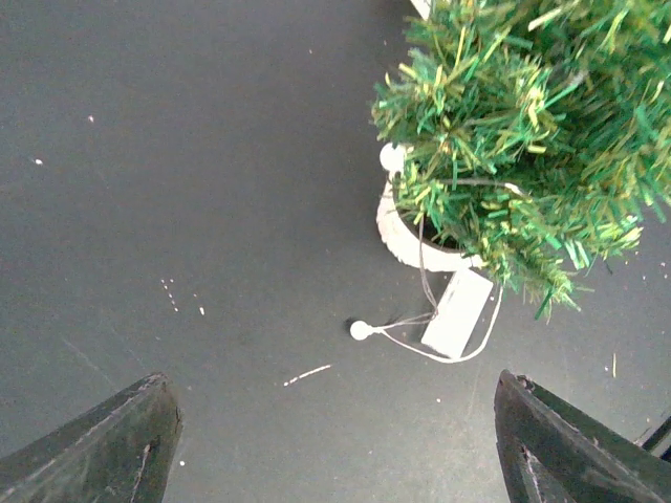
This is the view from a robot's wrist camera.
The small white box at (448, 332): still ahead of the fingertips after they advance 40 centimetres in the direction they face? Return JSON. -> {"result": false}
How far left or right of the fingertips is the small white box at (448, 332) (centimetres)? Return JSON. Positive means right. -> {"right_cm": 9.4}
